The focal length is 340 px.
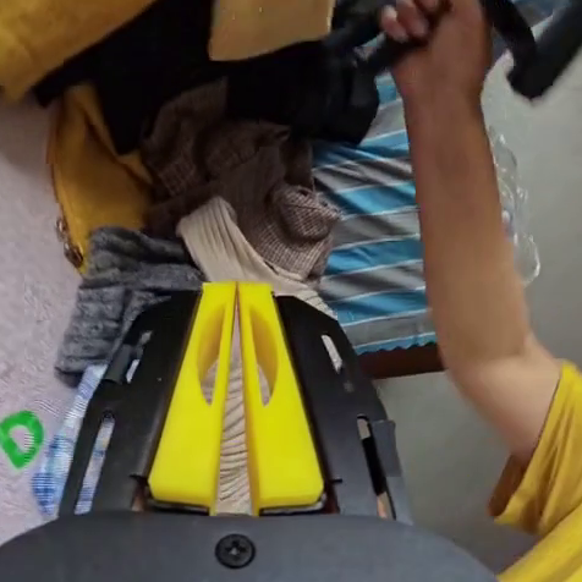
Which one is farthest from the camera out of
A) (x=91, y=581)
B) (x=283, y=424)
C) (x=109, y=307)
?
(x=109, y=307)

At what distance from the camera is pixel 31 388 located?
22.5cm

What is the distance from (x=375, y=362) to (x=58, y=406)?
1013 millimetres

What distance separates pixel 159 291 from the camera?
1.141 ft

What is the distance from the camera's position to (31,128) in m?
0.24

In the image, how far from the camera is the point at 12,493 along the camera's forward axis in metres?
0.18

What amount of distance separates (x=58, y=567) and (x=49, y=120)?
0.37m

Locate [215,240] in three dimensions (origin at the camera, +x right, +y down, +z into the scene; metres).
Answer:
(-0.093, -0.064, 0.417)

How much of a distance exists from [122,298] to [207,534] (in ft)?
1.05

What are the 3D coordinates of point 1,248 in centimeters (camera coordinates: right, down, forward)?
(-23.1, -3.5, 21.1)

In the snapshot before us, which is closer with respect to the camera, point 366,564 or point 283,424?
point 366,564

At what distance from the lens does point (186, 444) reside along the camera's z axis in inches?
2.66

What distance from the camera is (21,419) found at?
209 mm

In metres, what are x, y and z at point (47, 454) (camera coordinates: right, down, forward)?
(-0.204, 0.144, 0.225)

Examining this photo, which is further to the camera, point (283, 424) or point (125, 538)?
point (283, 424)

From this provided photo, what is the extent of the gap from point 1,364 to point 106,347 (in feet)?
0.35

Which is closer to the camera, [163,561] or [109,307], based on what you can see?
[163,561]

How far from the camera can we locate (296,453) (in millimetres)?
70

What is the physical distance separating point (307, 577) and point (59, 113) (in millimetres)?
392

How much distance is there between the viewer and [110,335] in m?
0.30

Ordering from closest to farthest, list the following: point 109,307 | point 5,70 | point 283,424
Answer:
point 283,424 → point 5,70 → point 109,307

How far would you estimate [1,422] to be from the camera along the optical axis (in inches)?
7.48

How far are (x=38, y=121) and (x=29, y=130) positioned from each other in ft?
0.05
